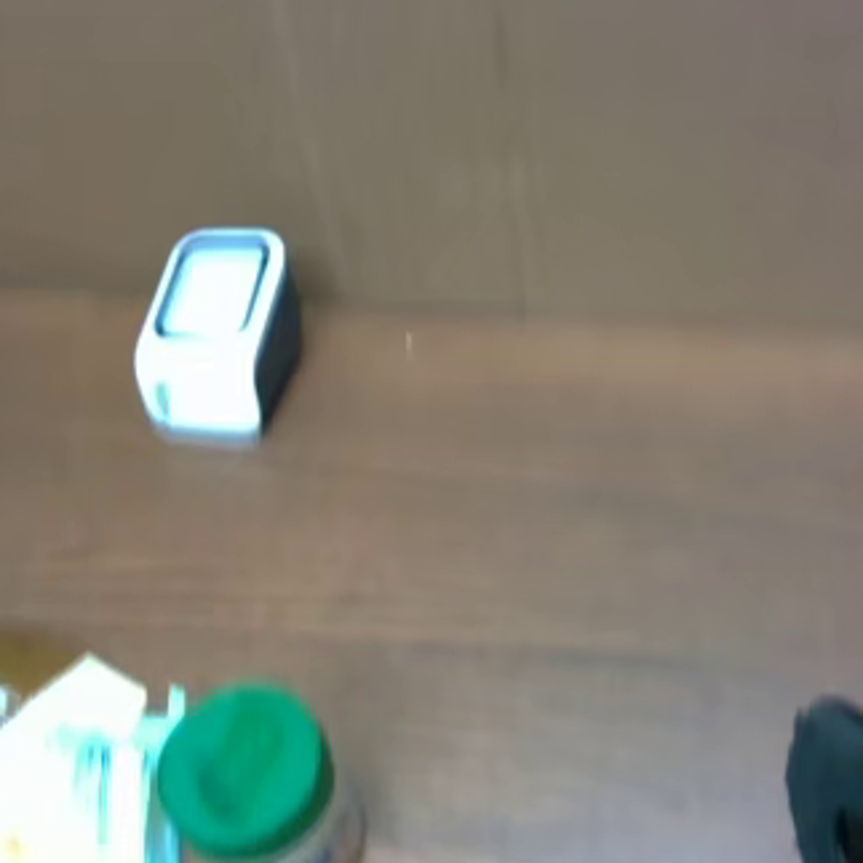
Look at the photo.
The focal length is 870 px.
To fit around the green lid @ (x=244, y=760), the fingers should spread 6.4 centimetres.
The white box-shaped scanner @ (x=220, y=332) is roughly 10.7 centimetres across.
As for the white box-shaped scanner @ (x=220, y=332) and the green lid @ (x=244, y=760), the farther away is the white box-shaped scanner.
